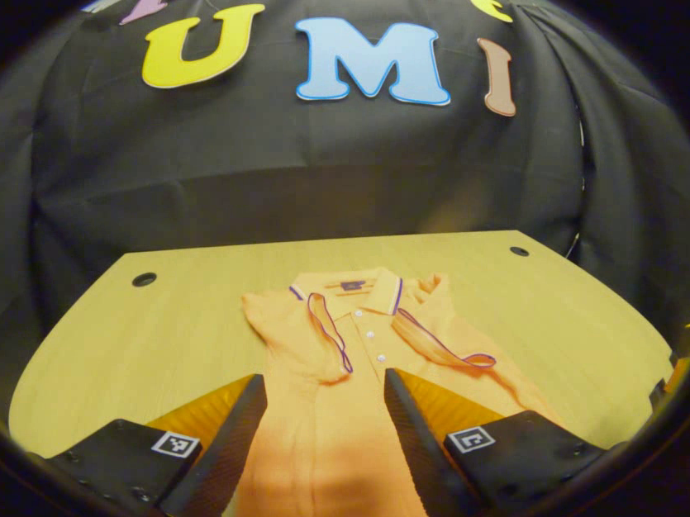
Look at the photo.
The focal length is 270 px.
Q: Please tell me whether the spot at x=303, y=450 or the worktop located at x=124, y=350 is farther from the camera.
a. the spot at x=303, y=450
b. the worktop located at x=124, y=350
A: b.
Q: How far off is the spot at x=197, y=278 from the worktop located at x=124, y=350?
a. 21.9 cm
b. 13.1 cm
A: a.
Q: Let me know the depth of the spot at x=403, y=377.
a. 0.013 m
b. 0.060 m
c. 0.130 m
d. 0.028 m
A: c.
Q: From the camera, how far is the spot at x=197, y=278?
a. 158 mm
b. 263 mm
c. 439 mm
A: c.
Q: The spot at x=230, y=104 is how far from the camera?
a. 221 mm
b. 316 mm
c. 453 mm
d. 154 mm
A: c.
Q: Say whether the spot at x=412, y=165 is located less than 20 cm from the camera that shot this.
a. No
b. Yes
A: a.
